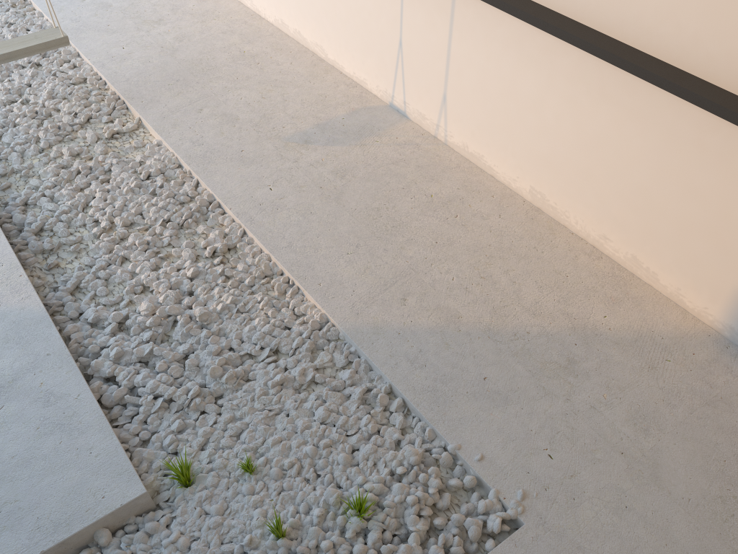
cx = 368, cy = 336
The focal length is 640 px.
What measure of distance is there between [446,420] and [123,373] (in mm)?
1099

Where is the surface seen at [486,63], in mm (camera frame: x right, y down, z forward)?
(483, -1119, 2608)

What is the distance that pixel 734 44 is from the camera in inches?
70.0

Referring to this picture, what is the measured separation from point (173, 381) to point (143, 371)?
0.12m

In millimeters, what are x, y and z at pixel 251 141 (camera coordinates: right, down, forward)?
(-572, -948, 3090)

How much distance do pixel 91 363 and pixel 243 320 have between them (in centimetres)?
54

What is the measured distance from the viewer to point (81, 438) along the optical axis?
195cm

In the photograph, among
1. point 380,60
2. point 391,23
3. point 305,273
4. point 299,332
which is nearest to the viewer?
point 299,332

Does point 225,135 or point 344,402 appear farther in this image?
point 225,135

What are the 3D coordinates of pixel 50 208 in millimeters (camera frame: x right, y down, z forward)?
(-1408, -566, 2809)

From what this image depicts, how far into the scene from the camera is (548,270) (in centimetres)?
250

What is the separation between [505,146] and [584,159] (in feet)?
1.38

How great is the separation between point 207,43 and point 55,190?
146 cm

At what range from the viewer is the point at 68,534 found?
1751mm

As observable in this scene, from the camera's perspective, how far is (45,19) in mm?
4019

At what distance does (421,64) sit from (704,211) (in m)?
1.47

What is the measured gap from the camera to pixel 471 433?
2021 mm

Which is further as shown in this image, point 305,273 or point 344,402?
point 305,273

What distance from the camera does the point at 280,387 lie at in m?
2.18

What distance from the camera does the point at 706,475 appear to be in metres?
1.92

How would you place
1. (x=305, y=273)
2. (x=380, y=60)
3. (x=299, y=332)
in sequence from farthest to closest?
(x=380, y=60) > (x=305, y=273) > (x=299, y=332)

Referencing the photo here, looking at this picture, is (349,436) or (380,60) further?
(380,60)

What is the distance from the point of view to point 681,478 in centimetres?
192
